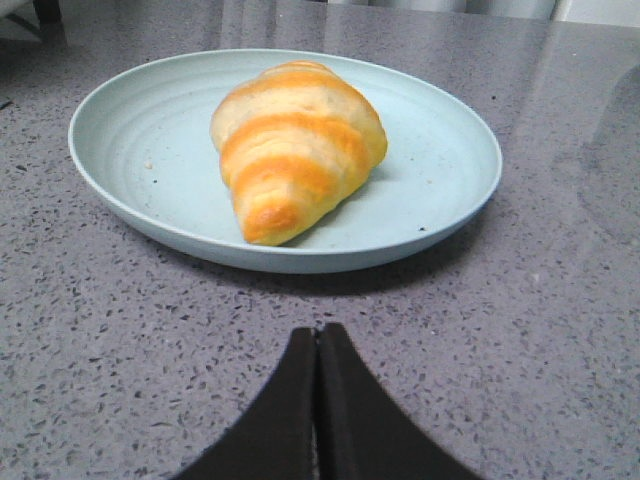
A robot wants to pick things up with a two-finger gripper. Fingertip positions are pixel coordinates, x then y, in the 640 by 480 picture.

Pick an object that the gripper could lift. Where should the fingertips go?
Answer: [[353, 158], [506, 173]]

